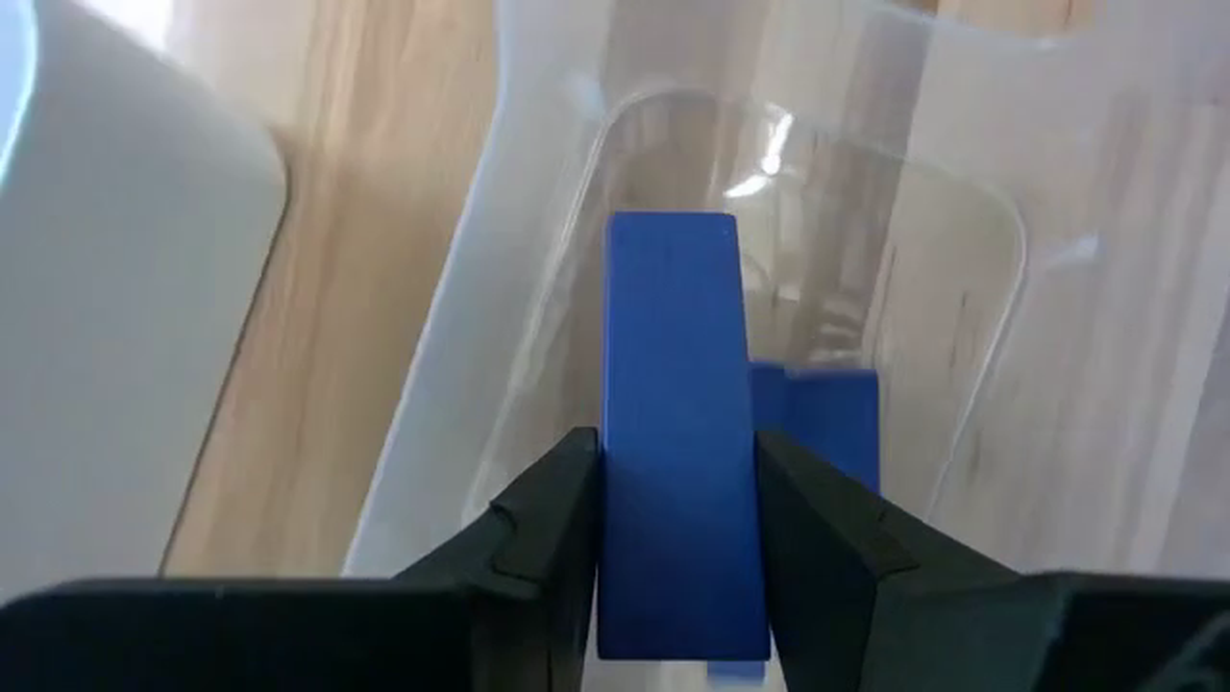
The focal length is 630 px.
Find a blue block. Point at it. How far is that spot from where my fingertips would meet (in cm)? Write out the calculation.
Where the fingertips would meet: at (677, 461), depth: about 11.0 cm
Blue block: at (681, 579), depth: about 9.1 cm
Ahead = object depth - fingertip depth = 9.1 - 11.0 = -1.9 cm
Right of the fingertips: about -0.1 cm
Down from the fingertips: about 1.4 cm
Distance = sqrt(ahead^2 + right^2 + down^2) = sqrt((-1.9)^2 + (-0.1)^2 + 1.4^2) = 2.4 cm
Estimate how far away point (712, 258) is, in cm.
11.1
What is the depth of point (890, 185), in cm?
16.8
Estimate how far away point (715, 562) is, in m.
0.092
